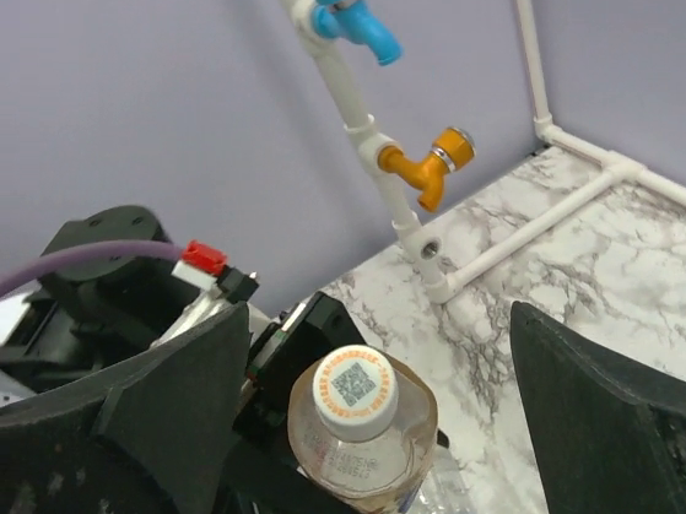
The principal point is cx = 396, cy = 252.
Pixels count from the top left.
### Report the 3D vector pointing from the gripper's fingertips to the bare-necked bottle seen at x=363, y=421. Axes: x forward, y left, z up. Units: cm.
[0.9, 0.5, -3.6]

